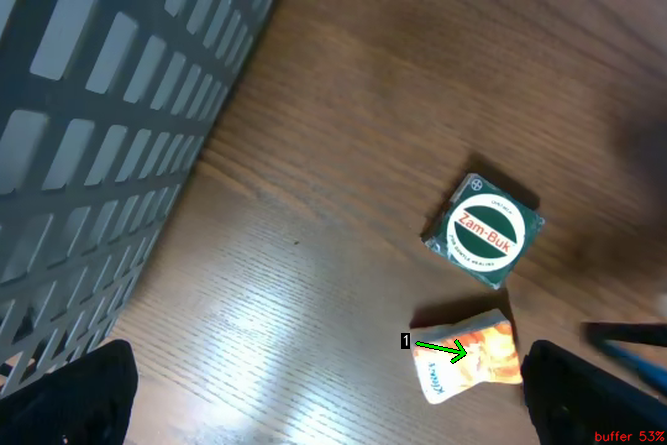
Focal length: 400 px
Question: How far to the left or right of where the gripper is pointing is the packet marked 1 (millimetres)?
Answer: 101 millimeters right.

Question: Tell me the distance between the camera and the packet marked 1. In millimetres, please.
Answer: About 288 millimeters.

